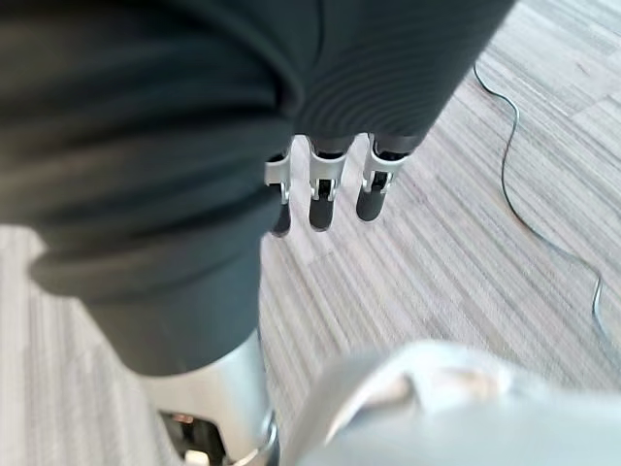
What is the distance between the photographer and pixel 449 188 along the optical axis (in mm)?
565

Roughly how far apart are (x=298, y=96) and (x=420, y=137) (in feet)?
0.25

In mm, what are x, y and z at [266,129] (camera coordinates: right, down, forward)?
(-7, -22, 55)

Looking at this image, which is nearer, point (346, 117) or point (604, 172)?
point (346, 117)

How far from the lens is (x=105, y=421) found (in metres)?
0.56

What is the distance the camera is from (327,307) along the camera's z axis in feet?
1.75

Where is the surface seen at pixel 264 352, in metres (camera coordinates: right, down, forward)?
(-0.070, 0.196, 0.534)

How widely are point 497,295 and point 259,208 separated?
53.0cm

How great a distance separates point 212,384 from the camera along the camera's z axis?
0.206 ft

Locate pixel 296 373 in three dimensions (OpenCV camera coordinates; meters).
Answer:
(-0.012, 0.220, 0.505)

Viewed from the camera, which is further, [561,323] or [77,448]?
[77,448]

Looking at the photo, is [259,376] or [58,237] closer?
[58,237]

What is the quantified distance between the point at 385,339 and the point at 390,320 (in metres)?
0.03

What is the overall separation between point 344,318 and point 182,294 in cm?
49.1

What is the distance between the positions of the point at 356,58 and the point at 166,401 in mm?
82

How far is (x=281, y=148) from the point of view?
6.3 cm

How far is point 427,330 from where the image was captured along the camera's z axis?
47.7cm

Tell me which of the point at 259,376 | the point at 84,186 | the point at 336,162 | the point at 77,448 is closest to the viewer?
the point at 84,186

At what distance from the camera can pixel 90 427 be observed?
0.56m

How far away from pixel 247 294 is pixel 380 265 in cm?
50.0

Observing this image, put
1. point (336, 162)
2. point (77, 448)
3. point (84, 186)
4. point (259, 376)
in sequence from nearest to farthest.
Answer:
1. point (84, 186)
2. point (259, 376)
3. point (336, 162)
4. point (77, 448)

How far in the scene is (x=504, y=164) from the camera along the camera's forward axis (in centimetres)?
56.0

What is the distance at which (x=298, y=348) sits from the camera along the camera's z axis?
520 mm
